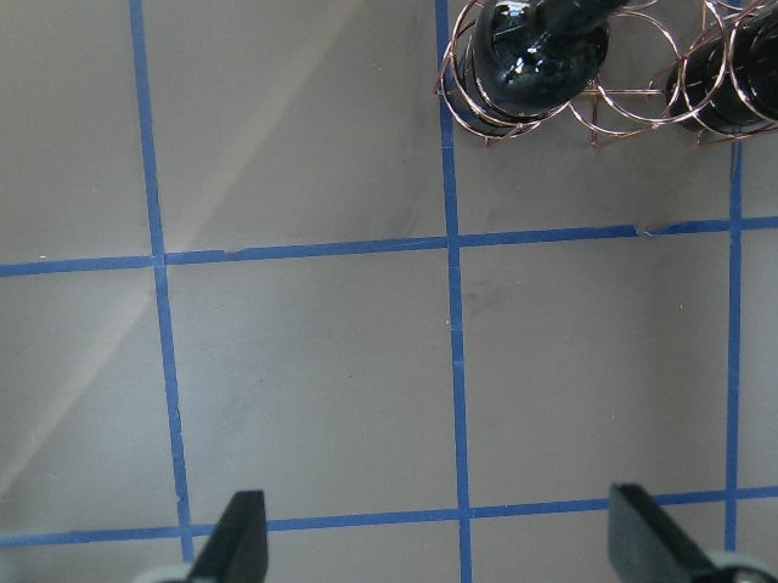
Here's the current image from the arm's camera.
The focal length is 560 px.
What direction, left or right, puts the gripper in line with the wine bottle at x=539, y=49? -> right
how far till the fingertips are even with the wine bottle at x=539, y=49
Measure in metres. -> 0.135
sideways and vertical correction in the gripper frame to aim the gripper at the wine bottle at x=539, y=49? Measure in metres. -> right 0.061 / up 0.168
